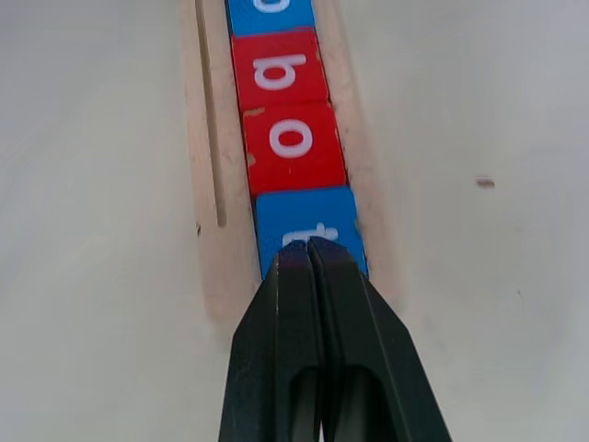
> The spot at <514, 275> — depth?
0.126m
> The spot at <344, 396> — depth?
0.059m
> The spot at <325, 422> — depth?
0.063m
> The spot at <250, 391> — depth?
0.054m
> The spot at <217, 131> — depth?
0.131m
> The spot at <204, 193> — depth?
0.124m
